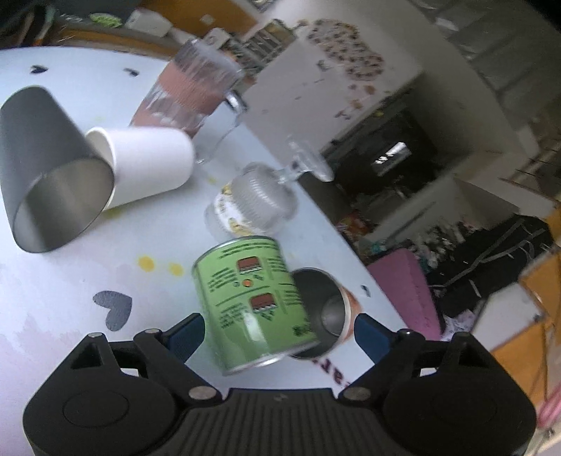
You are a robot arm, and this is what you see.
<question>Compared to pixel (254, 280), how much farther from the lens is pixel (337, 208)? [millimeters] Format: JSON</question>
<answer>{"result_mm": 3217}</answer>
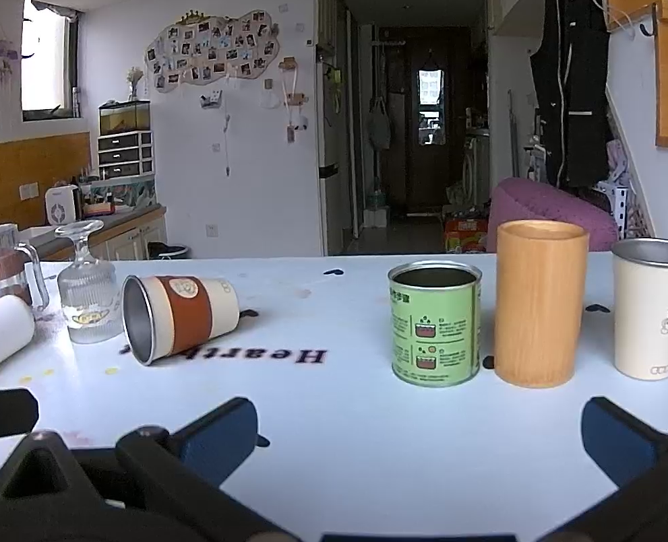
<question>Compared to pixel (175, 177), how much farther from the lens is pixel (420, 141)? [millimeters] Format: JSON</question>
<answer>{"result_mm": 1384}</answer>
